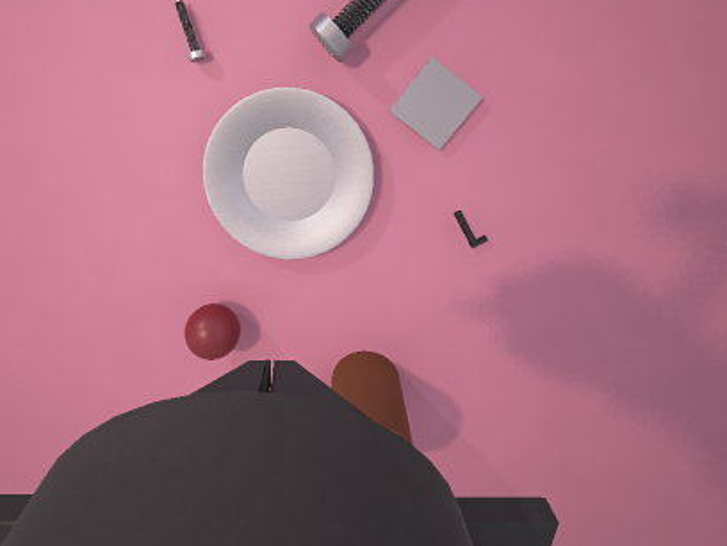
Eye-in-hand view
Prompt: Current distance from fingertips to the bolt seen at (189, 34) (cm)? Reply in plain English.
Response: It measures 29.8 cm.

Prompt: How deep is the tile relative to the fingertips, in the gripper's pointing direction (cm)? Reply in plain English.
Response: 24.1 cm along the approach axis.

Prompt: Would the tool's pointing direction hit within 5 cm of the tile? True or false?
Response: false

